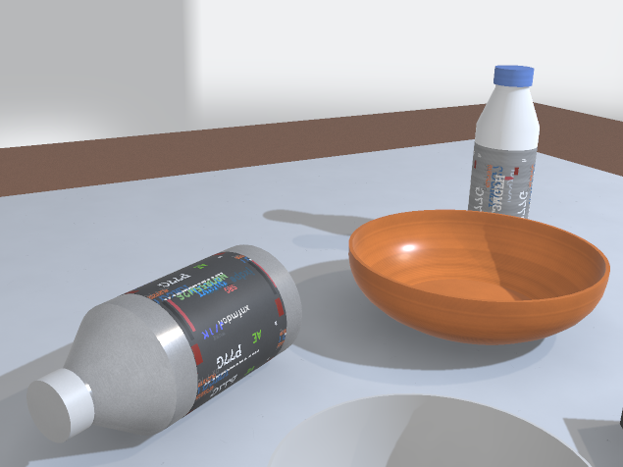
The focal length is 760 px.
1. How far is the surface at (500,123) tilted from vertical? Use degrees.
22°.
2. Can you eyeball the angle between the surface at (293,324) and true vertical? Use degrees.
4°.
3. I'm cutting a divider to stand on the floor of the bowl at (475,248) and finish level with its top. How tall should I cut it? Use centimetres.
4.3 cm.
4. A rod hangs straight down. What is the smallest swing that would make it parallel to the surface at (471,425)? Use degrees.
3°.
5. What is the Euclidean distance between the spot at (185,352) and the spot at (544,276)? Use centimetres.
29.4 cm.
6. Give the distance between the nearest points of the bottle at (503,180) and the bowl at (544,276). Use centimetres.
3.6 cm.
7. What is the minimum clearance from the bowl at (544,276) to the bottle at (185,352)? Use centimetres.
5.4 cm.
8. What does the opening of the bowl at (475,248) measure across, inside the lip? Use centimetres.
16.3 cm.
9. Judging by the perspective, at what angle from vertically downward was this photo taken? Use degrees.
70°.
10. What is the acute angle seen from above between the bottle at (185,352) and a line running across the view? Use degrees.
56°.
